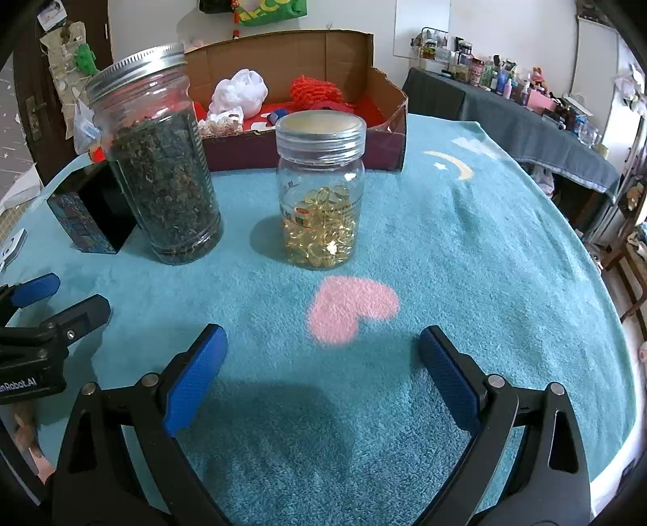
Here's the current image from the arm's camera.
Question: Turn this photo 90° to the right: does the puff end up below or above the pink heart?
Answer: above

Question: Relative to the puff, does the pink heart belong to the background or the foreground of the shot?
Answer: the foreground

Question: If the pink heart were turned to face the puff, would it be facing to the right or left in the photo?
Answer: left

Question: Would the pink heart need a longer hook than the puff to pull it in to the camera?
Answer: no

